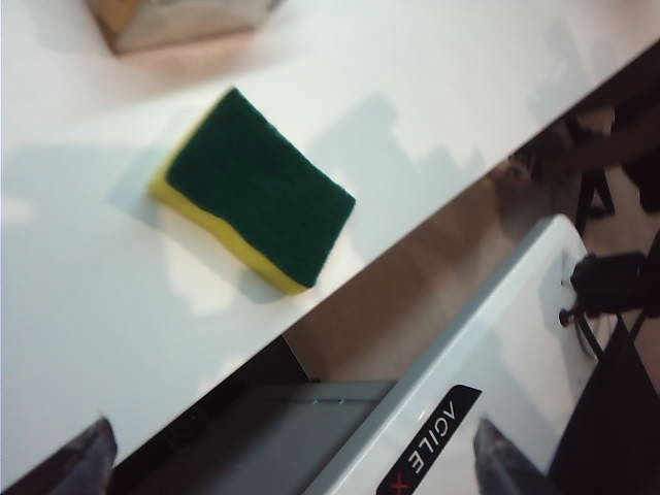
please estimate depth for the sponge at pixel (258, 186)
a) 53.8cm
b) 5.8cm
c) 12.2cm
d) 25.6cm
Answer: d
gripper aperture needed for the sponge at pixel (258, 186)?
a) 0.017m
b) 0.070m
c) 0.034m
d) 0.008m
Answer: b
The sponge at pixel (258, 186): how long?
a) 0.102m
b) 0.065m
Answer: a
